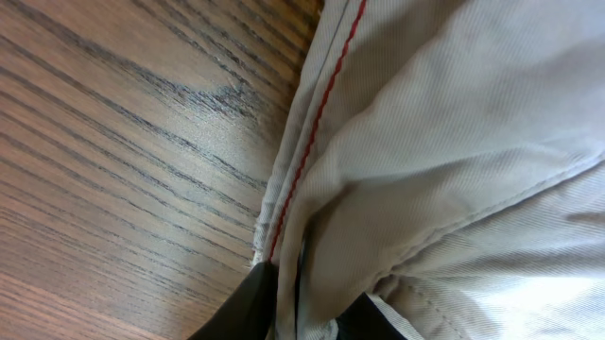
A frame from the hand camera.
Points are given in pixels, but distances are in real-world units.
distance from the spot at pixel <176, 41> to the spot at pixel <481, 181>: 8 cm
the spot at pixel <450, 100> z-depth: 7 cm
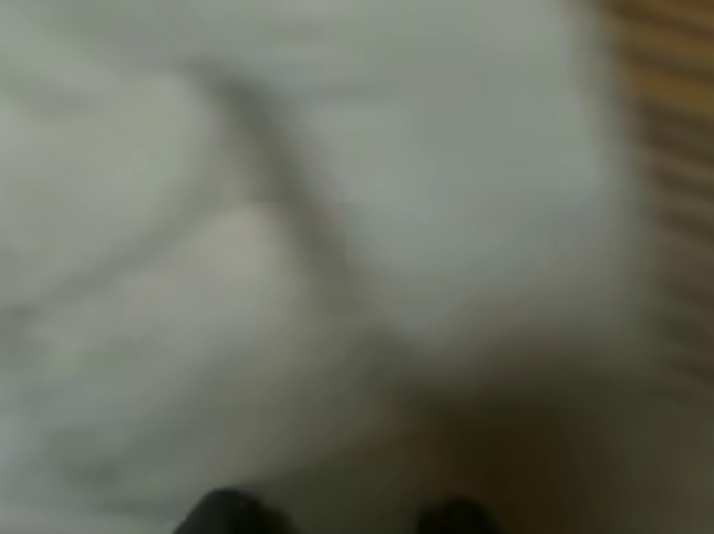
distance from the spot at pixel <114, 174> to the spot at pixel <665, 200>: 6 cm
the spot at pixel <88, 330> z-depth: 12 cm
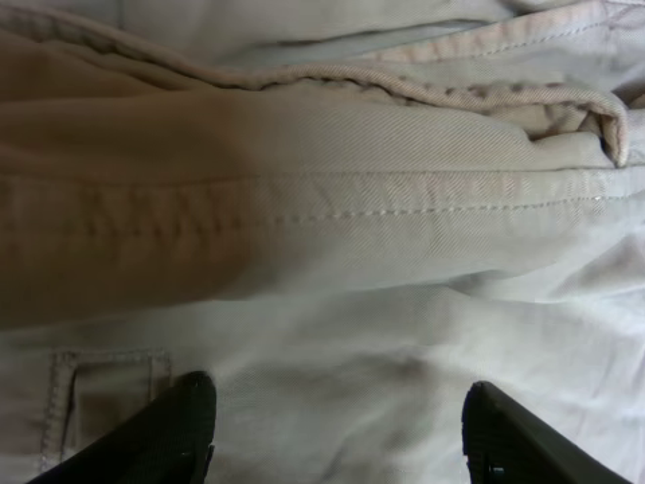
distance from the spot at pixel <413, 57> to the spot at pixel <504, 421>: 9 cm
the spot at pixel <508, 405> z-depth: 8 cm
